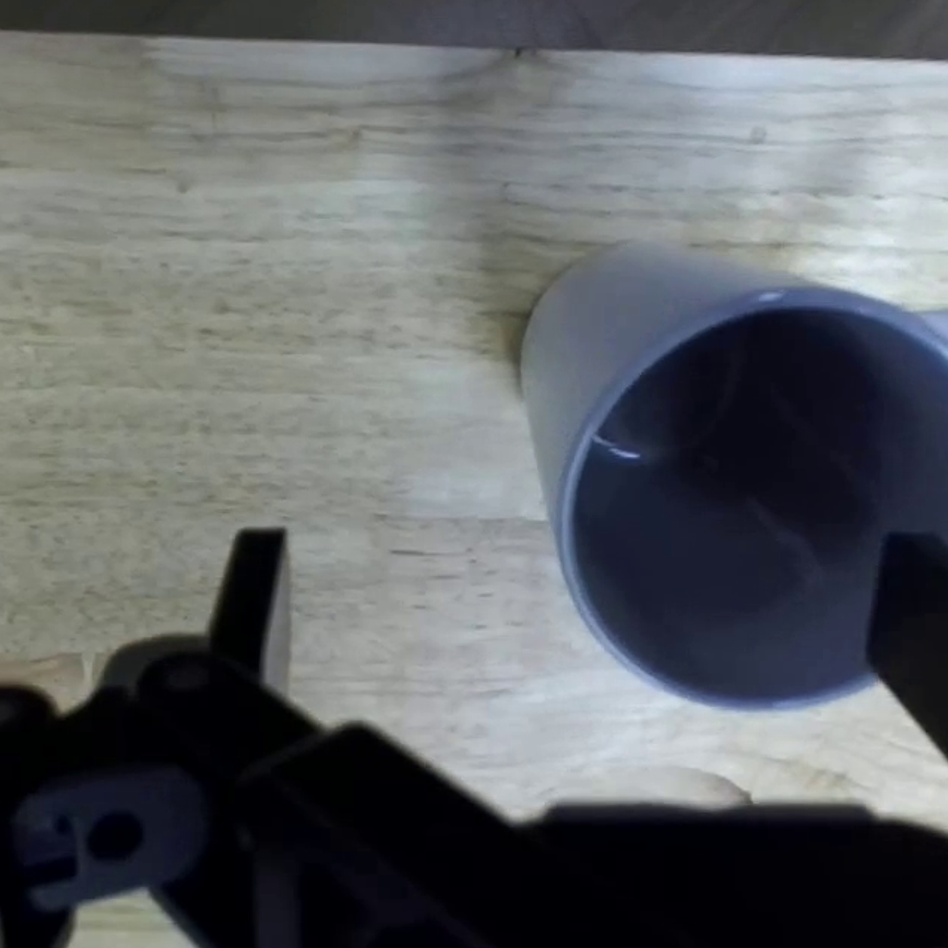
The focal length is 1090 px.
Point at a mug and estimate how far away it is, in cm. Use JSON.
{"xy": [777, 421], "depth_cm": 29.3}
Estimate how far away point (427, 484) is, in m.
0.338
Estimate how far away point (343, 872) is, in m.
0.086
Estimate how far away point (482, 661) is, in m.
0.357
